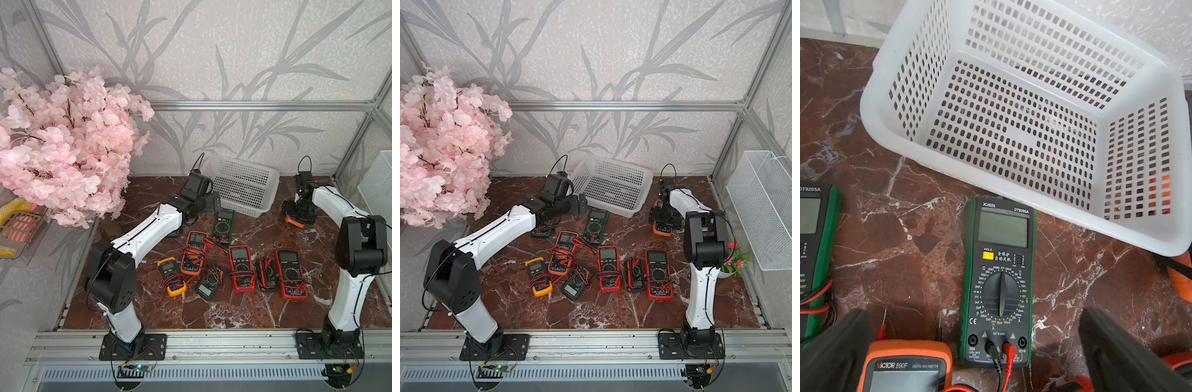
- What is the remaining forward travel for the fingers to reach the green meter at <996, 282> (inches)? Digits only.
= 4.6
